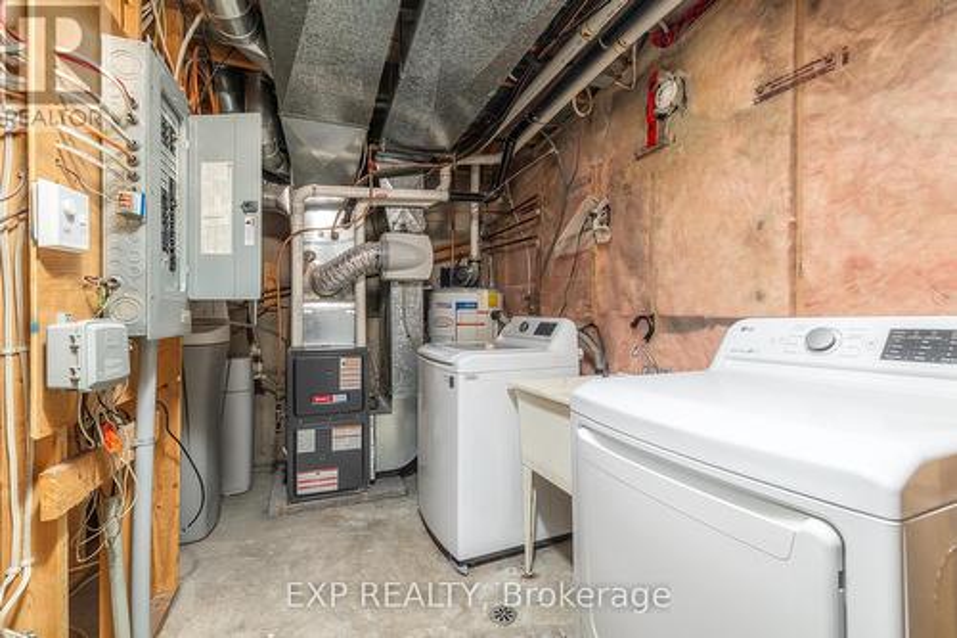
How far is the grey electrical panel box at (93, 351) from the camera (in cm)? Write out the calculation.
Endpoints: (45, 355), (130, 355)
Real size ≈ 18.7 cm
Size in pixels = 130 − 45 = 85 px
Focal length ≈ 430 px
Depth = focal length × real size / size in pixels = 430 × 18.7 / 85 = 94.6 cm
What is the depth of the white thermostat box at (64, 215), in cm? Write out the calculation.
Endpoints: (60, 184), (60, 250)
Real size ≈ 14.5 cm
Size in pixels = 250 − 184 = 66 px
Depth = focal length × real size / size in pixels = 430 × 14.5 / 66 = 94.5 cm
